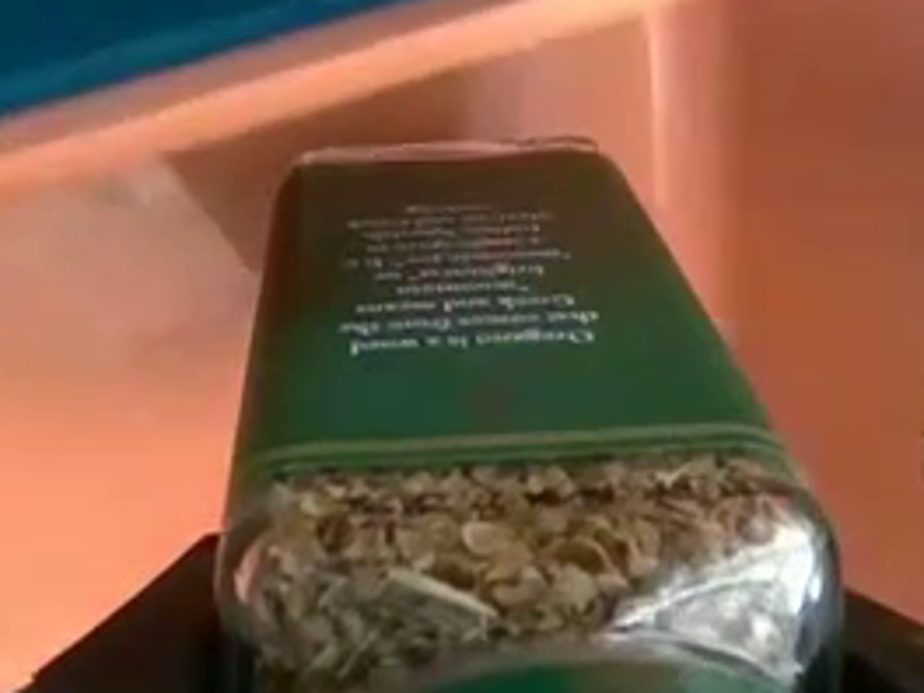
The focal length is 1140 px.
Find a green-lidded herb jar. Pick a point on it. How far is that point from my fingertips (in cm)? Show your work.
Where the fingertips would meet: at (501, 586), depth ~ 10.9 cm
Green-lidded herb jar: at (519, 481), depth ~ 7.9 cm
Forward = object depth - fingertip depth = 7.9 - 10.9 = -3.0 cm
Right of the fingertips ~ -0.2 cm
Down from the fingertips ~ -1.2 cm
Straight-line distance = sqrt(forward**2 + right**2 + down**2) = sqrt((-3.0)**2 + (-0.2)**2 + (-1.2)**2) = 3.2 cm
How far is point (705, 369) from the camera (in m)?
0.089
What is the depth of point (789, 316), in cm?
16.9
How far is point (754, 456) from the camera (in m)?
0.081
